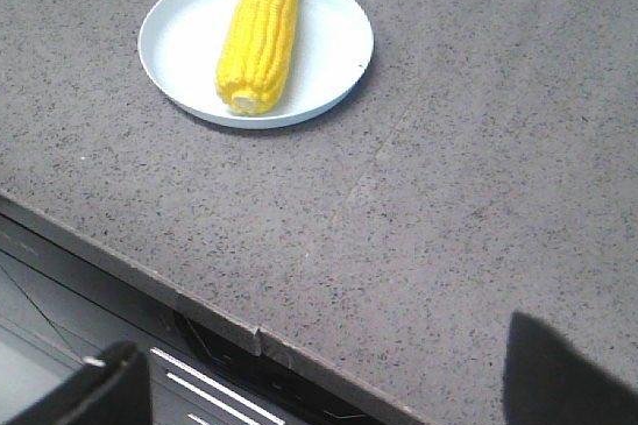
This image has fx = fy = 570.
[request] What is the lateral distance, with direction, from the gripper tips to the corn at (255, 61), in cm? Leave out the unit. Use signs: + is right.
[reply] -5.1
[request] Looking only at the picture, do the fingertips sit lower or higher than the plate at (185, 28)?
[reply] lower
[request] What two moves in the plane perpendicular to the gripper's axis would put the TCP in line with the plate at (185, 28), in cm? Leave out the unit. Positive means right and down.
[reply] -11.8, -5.3
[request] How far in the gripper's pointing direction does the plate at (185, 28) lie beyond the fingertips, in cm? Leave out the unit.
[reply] 40.9
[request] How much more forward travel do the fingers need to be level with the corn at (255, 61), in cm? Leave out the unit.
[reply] 31.8
